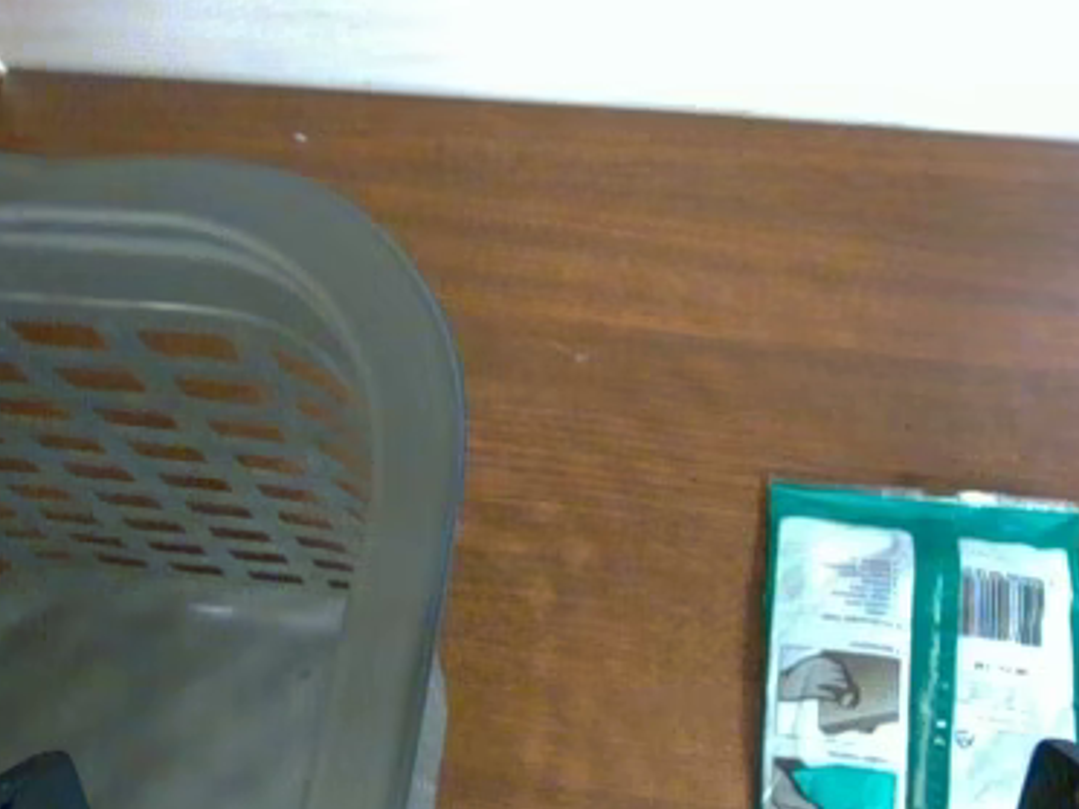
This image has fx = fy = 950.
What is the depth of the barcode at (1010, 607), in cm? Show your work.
Real span ≈ 3.5 cm
Edges: (962, 600), (1042, 613)
Span in pixels = √((1042 − 962)² + (613 − 600)²) = 81 px
Depth = focal length × real span ÷ span in pixels = 950 × 3.5 ÷ 81 = 41.0 cm
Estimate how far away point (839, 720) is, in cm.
40.4
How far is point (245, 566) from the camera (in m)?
0.404
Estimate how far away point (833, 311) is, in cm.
50.3
